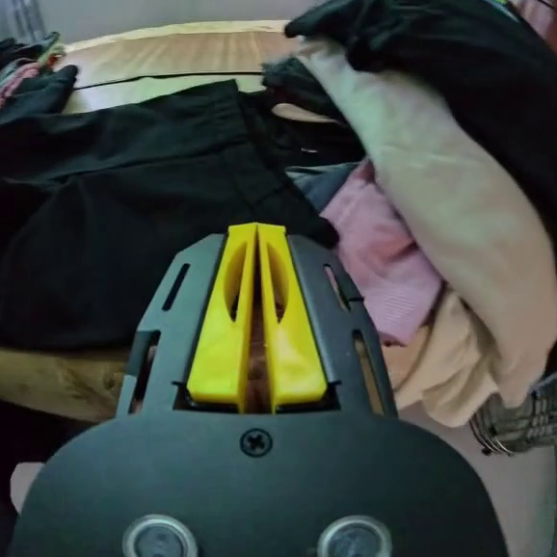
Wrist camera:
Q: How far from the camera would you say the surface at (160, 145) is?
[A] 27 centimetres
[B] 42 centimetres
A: [B]
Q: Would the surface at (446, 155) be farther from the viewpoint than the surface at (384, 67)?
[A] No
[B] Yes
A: [A]
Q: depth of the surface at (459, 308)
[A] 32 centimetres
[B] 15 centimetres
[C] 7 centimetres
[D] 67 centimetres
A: [A]
